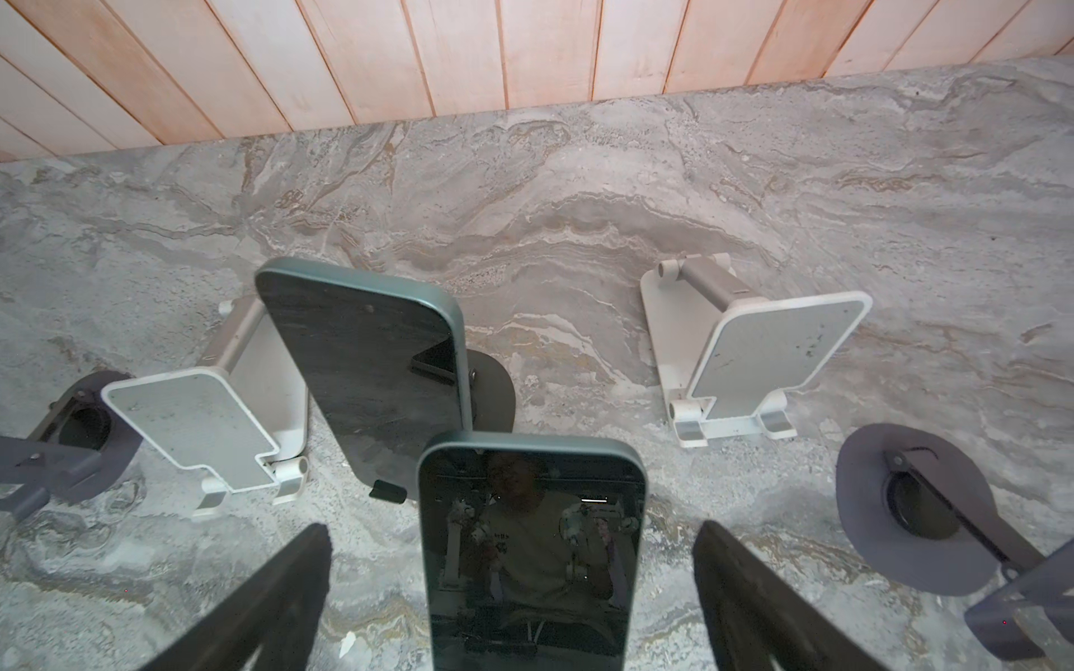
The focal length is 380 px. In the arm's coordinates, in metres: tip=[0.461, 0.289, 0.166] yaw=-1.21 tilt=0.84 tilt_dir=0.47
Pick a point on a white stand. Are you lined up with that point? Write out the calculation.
White stand: pixel (740, 348)
Where the gripper would land if lowered vertically: (516, 530)
Gap right in the picture ≈ 0.102 m
Gap up in the picture ≈ 0.069 m
Picture right, in the arm's axes = (cos(yaw), sin(yaw)) = (cos(-1.21), sin(-1.21)) = (0.353, -0.936)
Picture up, in the arm's axes = (-sin(yaw), cos(yaw)) = (0.936, 0.353)
Move = gap right × picture right + gap up × picture up = 0.102 × (0.353, -0.936) + 0.069 × (0.936, 0.353) = (0.101, -0.071) m
Goal = tip + move = (0.461, 0.289) + (0.101, -0.071) = (0.562, 0.218) m
Length of the move = √(0.101² + (-0.071)²) = 0.123 m
Lined up (within 0.02 m)? 0.123 ≥ 0.02, so no
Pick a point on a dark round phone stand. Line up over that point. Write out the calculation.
Dark round phone stand: pixel (80, 448)
Where the gripper would land if lowered vertically: (516, 530)
Gap right in the picture ≈ -0.280 m
Gap up in the picture ≈ 0.033 m
Picture right, in the arm's axes = (cos(yaw), sin(yaw)) = (cos(-1.21), sin(-1.21)) = (0.353, -0.936)
Picture up, in the arm's axes = (-sin(yaw), cos(yaw)) = (0.936, 0.353)
Move = gap right × picture right + gap up × picture up = -0.280 × (0.353, -0.936) + 0.033 × (0.936, 0.353) = (-0.068, 0.274) m
Goal = tip + move = (0.461, 0.289) + (-0.068, 0.274) = (0.393, 0.563) m
Length of the move = √((-0.068)² + 0.274²) = 0.282 m
Lined up already (within 0.02 m)? 0.282 ≥ 0.02, so no
